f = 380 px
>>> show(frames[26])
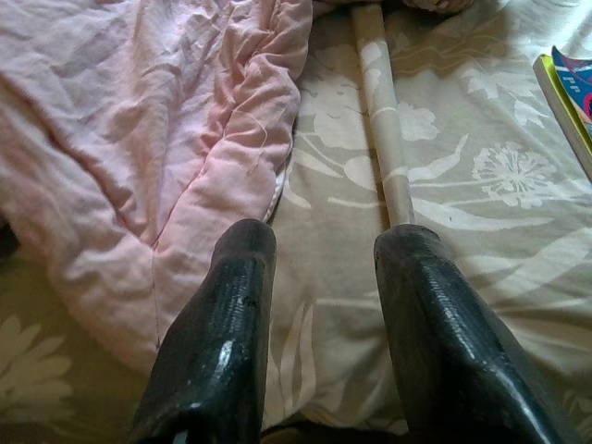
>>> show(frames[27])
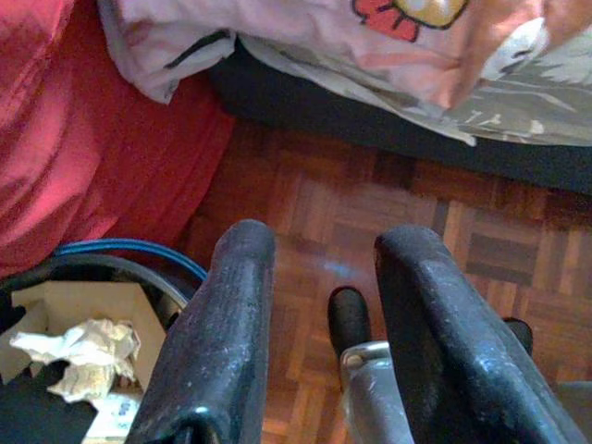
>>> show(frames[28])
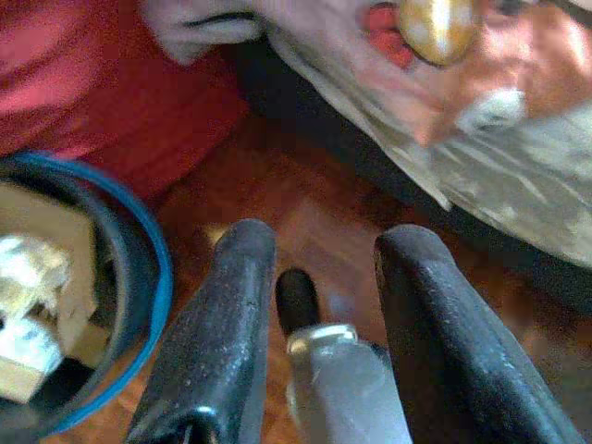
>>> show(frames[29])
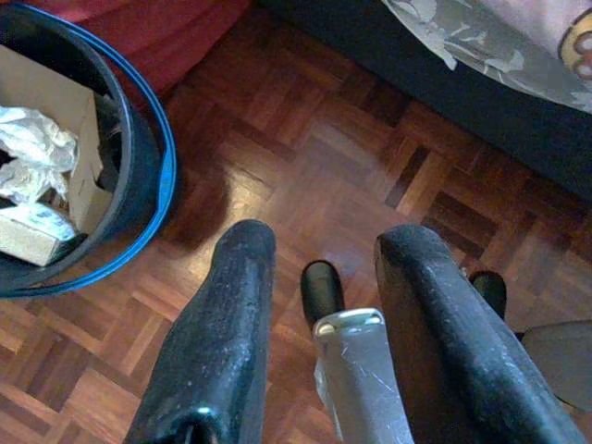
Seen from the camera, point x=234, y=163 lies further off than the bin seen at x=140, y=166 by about twenty-five centimetres.
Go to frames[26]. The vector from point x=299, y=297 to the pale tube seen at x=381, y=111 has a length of fourteen centimetres.
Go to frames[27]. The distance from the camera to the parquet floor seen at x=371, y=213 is sixty-eight centimetres.
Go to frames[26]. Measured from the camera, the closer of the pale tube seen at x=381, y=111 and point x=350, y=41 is the pale tube seen at x=381, y=111.
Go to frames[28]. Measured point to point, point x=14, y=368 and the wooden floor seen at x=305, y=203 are forty-eight centimetres apart.
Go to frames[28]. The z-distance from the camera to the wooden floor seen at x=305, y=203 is seventy centimetres.
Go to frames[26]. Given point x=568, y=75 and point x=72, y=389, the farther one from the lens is point x=568, y=75.
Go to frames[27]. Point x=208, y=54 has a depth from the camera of thirty-five centimetres.
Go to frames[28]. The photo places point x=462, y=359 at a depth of six centimetres.
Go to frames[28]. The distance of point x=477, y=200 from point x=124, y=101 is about forty-three centimetres.
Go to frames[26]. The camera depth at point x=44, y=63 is nineteen centimetres.
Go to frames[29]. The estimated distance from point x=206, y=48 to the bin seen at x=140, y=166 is thirty-two centimetres.
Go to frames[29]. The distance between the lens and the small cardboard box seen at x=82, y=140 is forty-nine centimetres.
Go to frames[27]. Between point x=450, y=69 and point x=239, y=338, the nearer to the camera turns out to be point x=239, y=338.
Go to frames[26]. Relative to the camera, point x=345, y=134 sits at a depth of twenty-seven centimetres.
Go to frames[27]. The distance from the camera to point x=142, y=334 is forty-eight centimetres.
